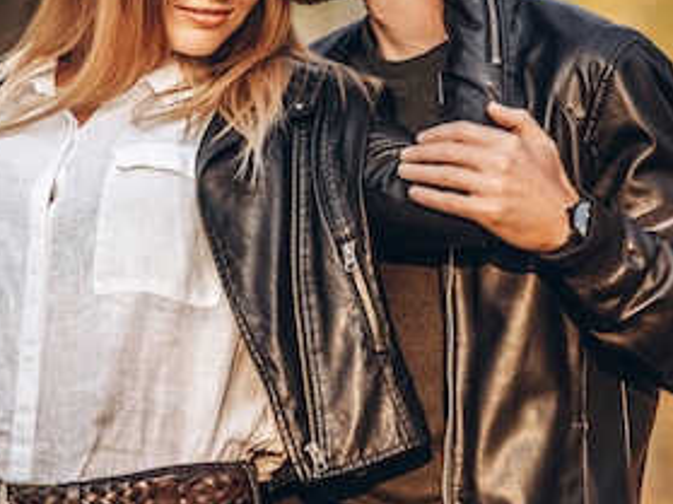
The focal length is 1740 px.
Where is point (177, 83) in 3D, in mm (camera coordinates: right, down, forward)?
(-276, -294, 3032)

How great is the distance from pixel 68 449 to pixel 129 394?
0.42 feet

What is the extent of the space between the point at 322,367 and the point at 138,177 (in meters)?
0.44

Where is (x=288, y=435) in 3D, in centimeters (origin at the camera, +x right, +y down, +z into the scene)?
(-8, 29, 277)

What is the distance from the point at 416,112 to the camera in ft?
10.3

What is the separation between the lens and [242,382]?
285cm

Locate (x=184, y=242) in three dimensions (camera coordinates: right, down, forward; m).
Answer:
(-0.25, -0.02, 2.85)

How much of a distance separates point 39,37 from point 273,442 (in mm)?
885

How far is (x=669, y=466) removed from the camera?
14.0m

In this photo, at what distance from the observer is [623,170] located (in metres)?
2.89

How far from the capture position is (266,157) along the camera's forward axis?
9.51 ft

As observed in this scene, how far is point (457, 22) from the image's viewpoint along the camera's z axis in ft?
9.45

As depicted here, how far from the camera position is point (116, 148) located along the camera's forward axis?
291 cm

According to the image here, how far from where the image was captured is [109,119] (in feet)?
9.76

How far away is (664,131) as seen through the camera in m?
2.89

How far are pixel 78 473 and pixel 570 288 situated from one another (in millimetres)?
818

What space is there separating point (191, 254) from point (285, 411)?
0.30 metres

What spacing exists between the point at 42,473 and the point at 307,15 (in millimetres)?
13213
